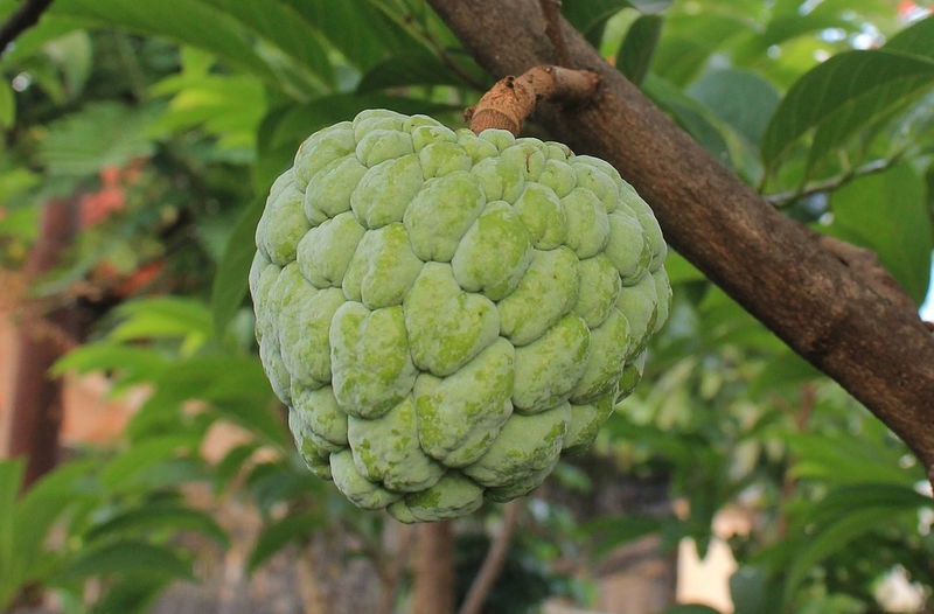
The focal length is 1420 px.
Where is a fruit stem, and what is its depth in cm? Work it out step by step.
Position in the image: (528, 95)
Edge pixels: (466, 117), (596, 74)
Size in the image = sqrt((596 - 466)^2 + (117 - 74)^2) = 137 px
Actual size ≈ 3.0 cm
Distance from the camera = focal length * actual size / size in the image = 1420 * 3.0 / 137 = 31.1 cm
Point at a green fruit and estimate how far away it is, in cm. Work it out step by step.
Position in the image: (450, 309)
Edge pixels: (260, 351), (663, 260)
Size in the image = sqrt((663 - 260)^2 + (351 - 260)^2) = 413 px
Actual size ≈ 8.5 cm
Distance from the camera = focal length * actual size / size in the image = 1420 * 8.5 / 413 = 29.2 cm
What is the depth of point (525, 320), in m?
0.29
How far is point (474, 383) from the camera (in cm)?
28.3
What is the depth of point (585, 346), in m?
0.29
